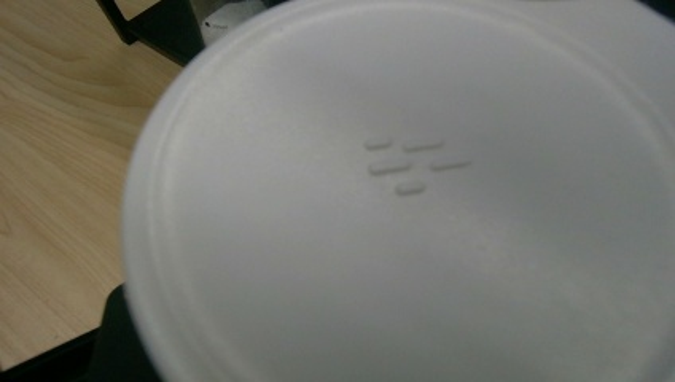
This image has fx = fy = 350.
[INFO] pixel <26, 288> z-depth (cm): 22
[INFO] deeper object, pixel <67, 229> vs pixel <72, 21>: pixel <72, 21>
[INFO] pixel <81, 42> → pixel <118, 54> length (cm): 4
